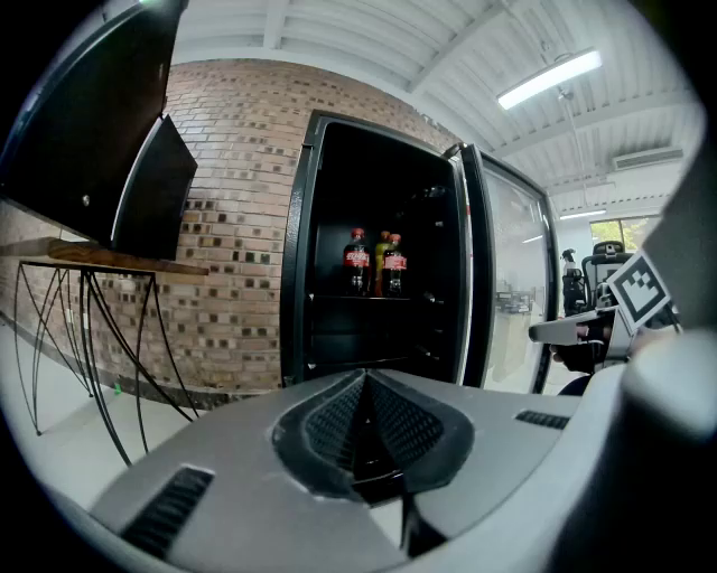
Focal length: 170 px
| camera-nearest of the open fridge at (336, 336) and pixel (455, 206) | pixel (455, 206) |
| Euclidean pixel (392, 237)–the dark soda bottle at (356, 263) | 14.4 centimeters |
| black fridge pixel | (300, 259) |
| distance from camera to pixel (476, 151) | 28.5 centimeters |
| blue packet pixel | not found |
